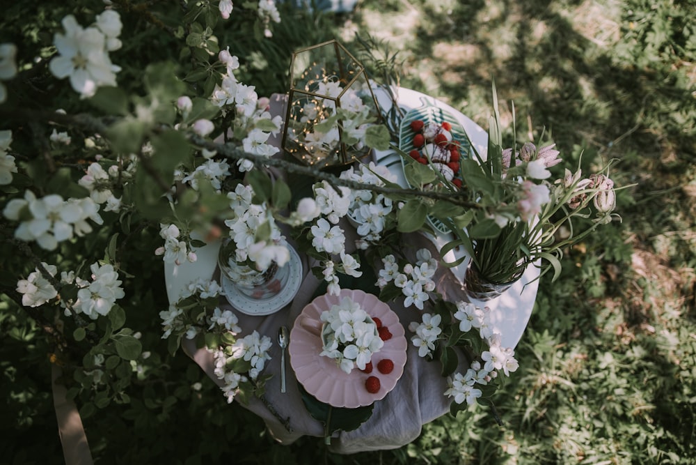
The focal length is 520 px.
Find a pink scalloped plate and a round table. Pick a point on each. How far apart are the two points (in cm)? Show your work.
Pink scalloped plate: pixel (327, 367), depth ≈ 94.6 cm
Round table: pixel (417, 372), depth ≈ 101.2 cm
Gap across the image ≈ 17.5 cm
Depth gap = 101.2 - 94.6 = 6.6 cm
Distance = √(gap across the image² + depth gap²) = √(17.5² + 6.6²) = 18.7 cm
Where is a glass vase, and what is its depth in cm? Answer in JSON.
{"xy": [252, 275], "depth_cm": 94.1}
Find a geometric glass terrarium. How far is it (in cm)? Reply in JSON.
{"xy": [328, 106], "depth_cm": 107.3}
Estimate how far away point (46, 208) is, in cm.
57.2
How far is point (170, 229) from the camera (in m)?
0.828
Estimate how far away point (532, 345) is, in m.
1.528
